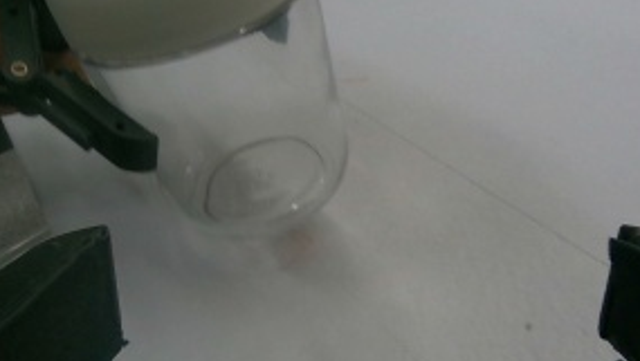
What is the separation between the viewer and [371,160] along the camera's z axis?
0.956 ft

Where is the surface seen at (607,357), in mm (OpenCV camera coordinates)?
(114, 70, 189)

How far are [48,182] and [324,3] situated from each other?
26.8 centimetres

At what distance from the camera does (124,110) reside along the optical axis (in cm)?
15.9

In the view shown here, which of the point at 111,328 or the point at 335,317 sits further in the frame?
the point at 335,317

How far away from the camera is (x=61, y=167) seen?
13.47 inches

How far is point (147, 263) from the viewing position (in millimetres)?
267

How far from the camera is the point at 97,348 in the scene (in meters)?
0.079

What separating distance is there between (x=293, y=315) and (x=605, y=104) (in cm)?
21.7

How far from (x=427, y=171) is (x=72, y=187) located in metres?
0.231

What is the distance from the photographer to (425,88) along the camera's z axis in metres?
0.330

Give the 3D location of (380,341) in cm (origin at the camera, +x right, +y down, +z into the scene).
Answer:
(2.7, 7.1, 21.1)

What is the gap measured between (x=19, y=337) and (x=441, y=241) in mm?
207

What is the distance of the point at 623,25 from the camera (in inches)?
13.36

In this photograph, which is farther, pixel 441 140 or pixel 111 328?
pixel 441 140

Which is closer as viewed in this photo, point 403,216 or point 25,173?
point 403,216

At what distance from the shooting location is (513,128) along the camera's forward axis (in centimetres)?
28.8
